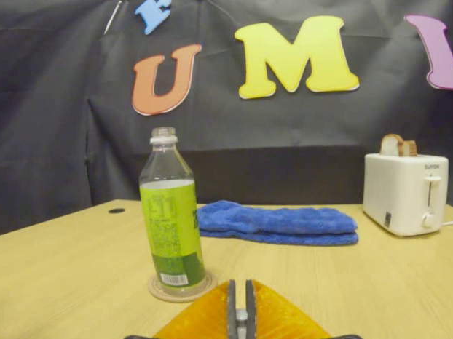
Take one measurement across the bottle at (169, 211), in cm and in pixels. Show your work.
Actual size ≈ 5.6 cm
Edges: (143, 214), (196, 209)
Size in pixels = √((196 - 143)² + (214 - 209)²) = 53 px
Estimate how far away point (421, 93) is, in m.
0.445
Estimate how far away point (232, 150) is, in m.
0.662
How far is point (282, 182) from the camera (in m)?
0.630
